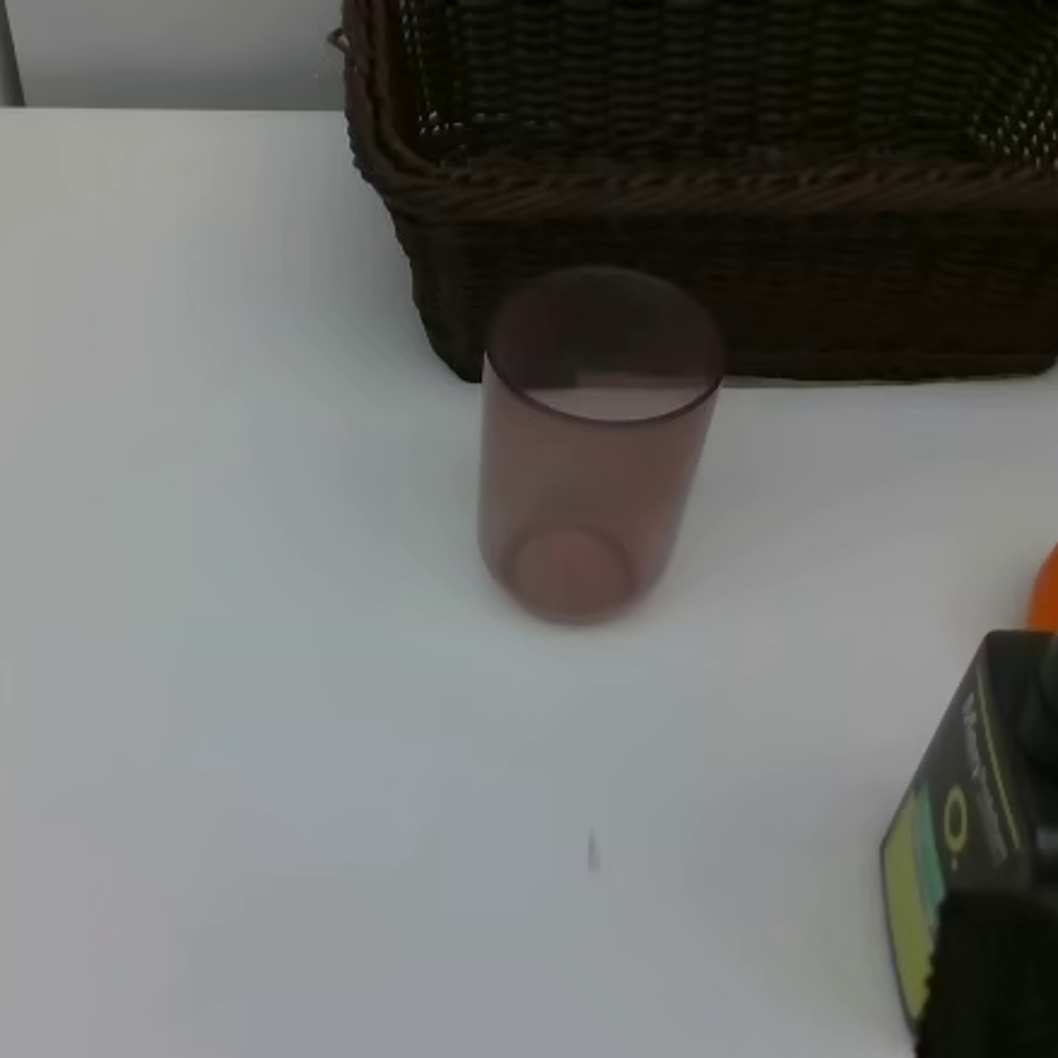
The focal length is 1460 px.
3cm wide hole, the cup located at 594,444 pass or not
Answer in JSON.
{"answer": false}
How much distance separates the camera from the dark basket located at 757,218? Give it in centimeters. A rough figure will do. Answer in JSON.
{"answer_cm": 47}
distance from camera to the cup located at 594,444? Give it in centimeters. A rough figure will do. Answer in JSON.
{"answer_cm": 40}
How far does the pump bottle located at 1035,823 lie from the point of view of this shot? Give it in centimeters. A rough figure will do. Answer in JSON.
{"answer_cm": 30}
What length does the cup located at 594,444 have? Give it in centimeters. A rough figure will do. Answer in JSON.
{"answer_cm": 11}
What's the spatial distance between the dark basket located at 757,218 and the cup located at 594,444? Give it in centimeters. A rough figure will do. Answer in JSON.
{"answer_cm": 12}
